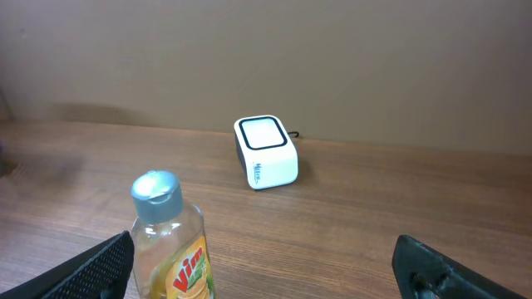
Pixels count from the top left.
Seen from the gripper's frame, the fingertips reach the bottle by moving 0.07 metres to the left, 0.09 metres down and 0.07 metres forward.
